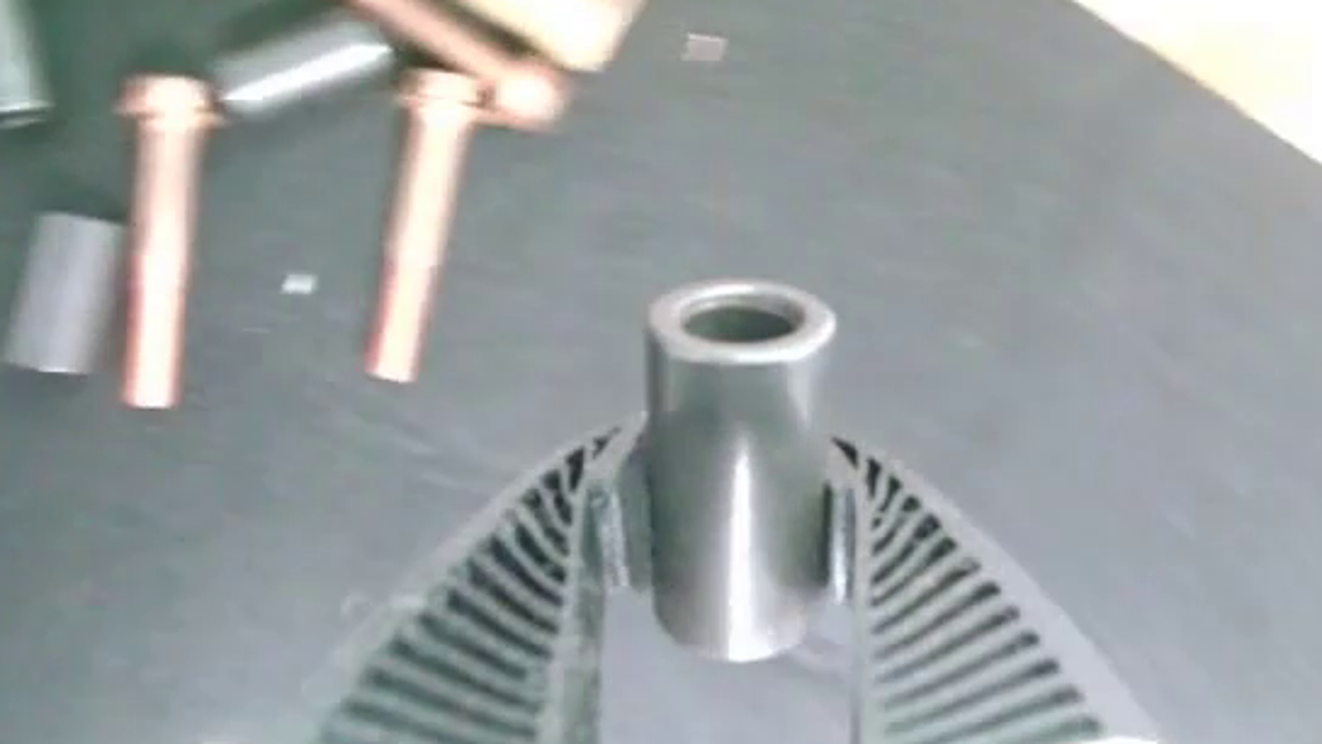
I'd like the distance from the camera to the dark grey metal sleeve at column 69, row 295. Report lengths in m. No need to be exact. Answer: 0.24 meters
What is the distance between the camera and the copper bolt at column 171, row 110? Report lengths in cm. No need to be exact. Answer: 24 centimeters
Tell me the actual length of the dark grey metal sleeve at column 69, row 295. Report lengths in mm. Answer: 34 millimeters
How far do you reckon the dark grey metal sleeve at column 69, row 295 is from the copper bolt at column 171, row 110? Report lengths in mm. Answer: 46 millimeters
